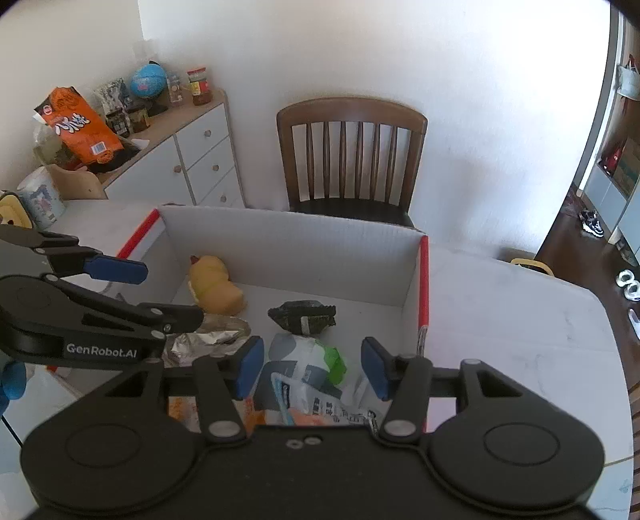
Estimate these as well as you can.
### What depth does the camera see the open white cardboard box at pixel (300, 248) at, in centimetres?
28.3

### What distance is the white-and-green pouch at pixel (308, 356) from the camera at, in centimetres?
23.4

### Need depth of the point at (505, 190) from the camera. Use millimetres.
864

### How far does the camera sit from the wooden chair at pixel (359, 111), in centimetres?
78.1

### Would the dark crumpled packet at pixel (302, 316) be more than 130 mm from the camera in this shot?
Yes.

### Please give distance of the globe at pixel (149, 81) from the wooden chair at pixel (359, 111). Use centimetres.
72.7

